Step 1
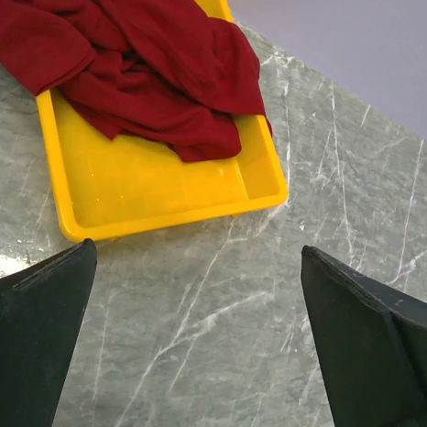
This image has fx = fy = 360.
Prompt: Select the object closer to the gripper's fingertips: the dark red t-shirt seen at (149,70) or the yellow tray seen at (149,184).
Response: the yellow tray

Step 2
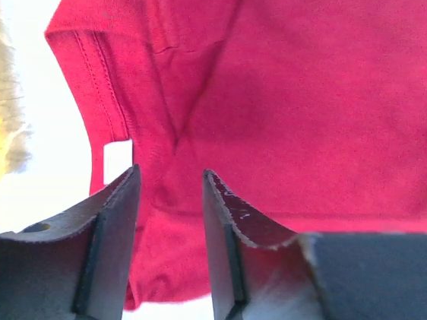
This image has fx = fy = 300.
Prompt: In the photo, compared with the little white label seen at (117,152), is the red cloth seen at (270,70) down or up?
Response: up

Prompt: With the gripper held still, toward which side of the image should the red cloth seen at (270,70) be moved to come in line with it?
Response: left

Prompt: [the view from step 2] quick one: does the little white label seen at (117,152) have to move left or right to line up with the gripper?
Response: right

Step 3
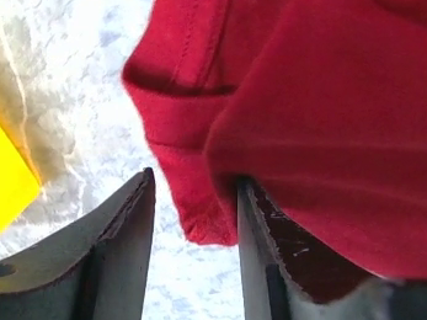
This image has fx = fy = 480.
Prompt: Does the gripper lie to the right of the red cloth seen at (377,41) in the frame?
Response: no

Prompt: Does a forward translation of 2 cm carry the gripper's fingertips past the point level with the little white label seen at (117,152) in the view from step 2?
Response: no

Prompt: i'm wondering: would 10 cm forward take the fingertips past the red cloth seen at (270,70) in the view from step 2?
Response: yes

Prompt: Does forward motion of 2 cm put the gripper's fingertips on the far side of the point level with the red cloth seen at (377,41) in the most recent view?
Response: yes

